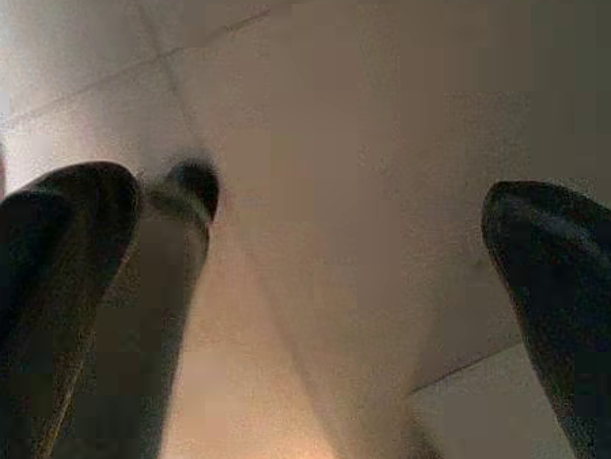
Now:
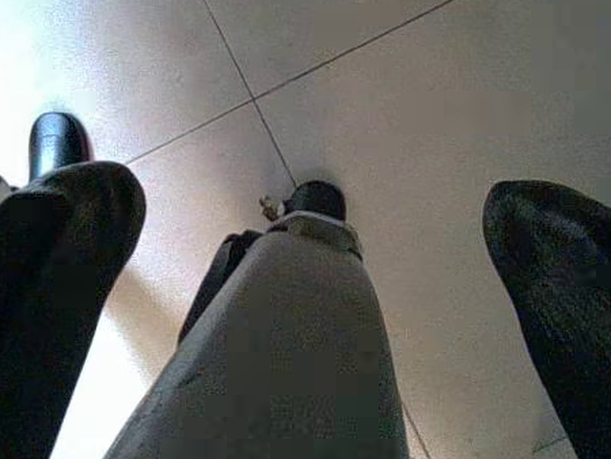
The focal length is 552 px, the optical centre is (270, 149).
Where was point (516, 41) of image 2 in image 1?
[413, 13]
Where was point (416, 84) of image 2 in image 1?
[320, 49]
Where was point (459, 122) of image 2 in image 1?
[358, 87]
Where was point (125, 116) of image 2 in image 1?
[30, 64]
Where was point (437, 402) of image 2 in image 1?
[327, 348]
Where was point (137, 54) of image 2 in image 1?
[44, 3]
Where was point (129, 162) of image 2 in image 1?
[33, 112]
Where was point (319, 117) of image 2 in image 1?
[227, 75]
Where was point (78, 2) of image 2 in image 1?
out of view
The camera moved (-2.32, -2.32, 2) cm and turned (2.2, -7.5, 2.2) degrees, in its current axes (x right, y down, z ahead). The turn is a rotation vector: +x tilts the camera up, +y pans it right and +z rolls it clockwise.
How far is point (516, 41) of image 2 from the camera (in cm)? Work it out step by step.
Same point in image 1: (413, 13)
Lens distortion: small
Without the rotation = (413, 13) rotated by (-2.2, 7.5, -2.2) degrees = (486, 23)
Disparity in x = 486 − 516 = -30 px
Pixels from centre = 486 − 270 = 216 px
Depth = (focal length × move right − pixels from centre × move ahead) / disparity = (552 × (-2.32) − 216 × 2) / (-30) = (-1280.64 − 432) / (-30) = -1712.64 / (-30) = 57.1 cm
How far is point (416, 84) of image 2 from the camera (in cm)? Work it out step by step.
Same point in image 1: (320, 49)
Lens distortion: small
Without the rotation = (320, 49) rotated by (-2.2, 7.5, -2.2) degrees = (390, 66)
Disparity in x = 390 − 416 = -26 px
Pixels from centre = 390 − 270 = 120 px
Depth = (focal length × move right − pixels from centre × move ahead) / disparity = (552 × (-2.32) − 120 × 2) / (-26) = (-1280.64 − 240) / (-26) = -1520.64 / (-26) = 58.5 cm
